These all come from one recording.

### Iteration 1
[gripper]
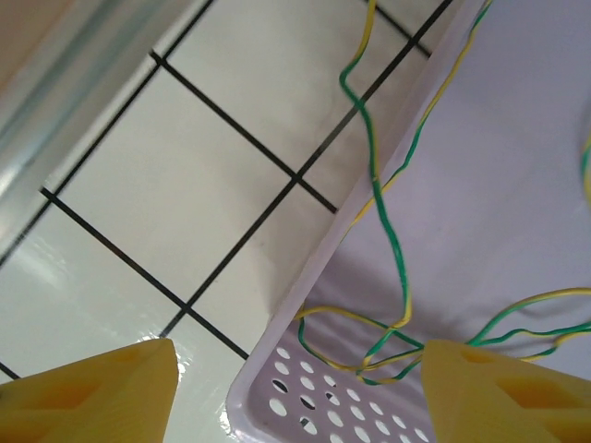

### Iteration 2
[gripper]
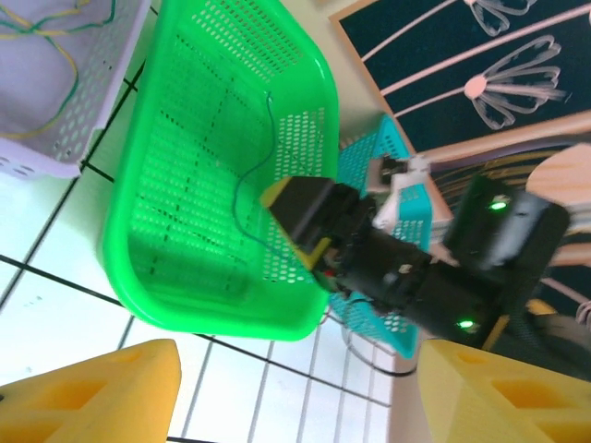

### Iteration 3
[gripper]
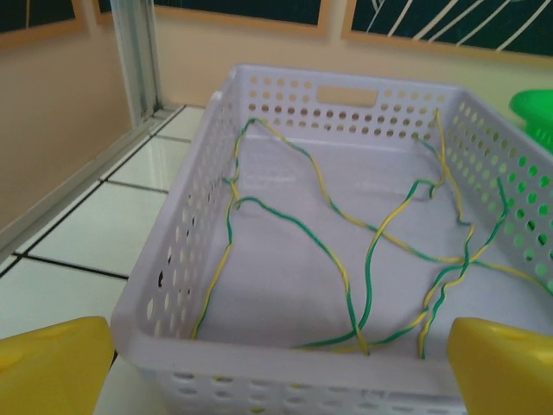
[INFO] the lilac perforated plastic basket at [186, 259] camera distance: 19 centimetres
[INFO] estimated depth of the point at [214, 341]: 20 centimetres
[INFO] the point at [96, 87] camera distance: 41 centimetres
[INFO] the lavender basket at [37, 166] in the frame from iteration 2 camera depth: 22 centimetres
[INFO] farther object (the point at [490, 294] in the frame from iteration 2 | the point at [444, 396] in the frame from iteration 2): The point at [490, 294] in the frame from iteration 2
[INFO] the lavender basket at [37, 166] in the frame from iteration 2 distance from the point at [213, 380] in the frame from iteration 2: 28 centimetres
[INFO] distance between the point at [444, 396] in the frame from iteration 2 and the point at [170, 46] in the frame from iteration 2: 31 centimetres
